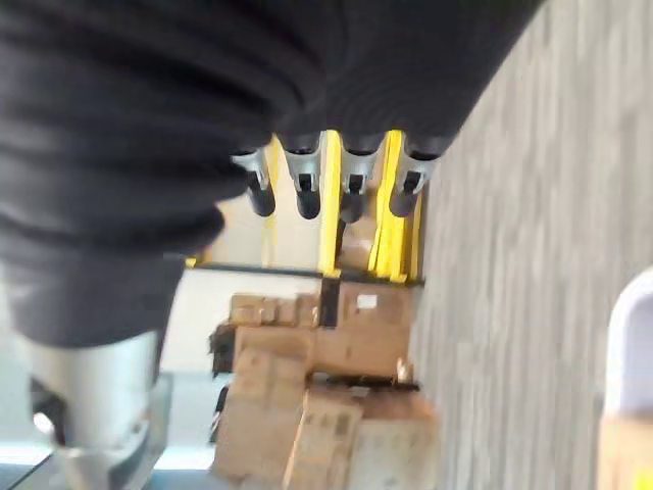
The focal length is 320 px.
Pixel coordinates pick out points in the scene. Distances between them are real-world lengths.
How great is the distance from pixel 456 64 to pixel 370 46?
0.073 ft

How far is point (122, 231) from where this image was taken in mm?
86

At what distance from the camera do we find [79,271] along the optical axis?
0.294 ft

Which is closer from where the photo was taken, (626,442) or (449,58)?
(449,58)

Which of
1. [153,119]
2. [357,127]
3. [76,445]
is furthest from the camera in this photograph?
[76,445]

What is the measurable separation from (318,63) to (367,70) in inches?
0.48

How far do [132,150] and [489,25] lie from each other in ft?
0.24

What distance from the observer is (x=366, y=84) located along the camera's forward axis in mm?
72

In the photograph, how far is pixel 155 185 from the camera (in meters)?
0.07

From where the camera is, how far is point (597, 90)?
2.885 feet

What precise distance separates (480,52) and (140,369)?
16.4 centimetres

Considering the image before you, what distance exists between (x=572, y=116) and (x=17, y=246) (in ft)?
4.10

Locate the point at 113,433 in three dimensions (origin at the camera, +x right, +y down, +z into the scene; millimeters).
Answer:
(-120, 105, 196)

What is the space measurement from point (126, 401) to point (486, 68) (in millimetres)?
195

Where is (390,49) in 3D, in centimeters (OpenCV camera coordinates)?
(1.5, -4.1, 6.3)

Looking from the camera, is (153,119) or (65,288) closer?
(153,119)

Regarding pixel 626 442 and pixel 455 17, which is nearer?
pixel 455 17

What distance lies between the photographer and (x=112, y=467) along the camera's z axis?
24.7 cm

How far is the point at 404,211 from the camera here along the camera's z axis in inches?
7.43

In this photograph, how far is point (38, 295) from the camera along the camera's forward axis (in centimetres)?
9.4

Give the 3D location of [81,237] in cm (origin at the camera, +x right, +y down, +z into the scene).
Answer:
(-5.9, -0.6, 8.2)

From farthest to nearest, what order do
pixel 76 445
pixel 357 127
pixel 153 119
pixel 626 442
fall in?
pixel 626 442 > pixel 76 445 > pixel 357 127 > pixel 153 119

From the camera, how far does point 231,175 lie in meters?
0.08
